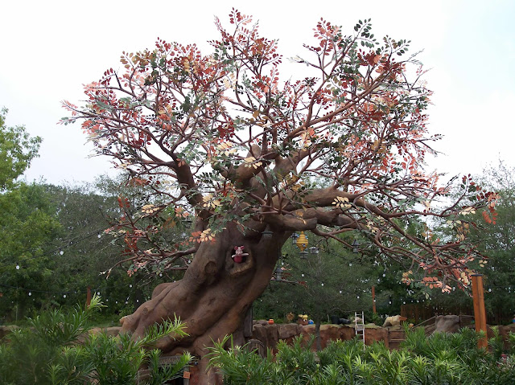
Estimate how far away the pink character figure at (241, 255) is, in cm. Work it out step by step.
Opposite edges: (234, 262), (248, 253)
True span ≈ 26.2 cm
Span in the image = √((248 - 234)² + (262 - 253)²) = 17 px
Focal length ≈ 460 px
Distance from the camera = focal length × true span / span in the image = 460 × 26.2 / 17 = 708.9 cm
